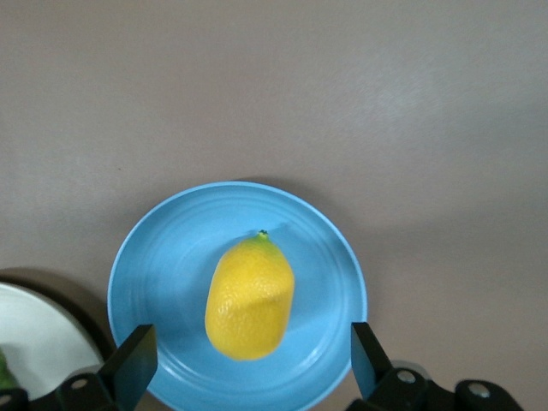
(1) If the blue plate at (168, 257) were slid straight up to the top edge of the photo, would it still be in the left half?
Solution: yes
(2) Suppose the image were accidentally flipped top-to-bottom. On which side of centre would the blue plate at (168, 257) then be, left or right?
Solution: left
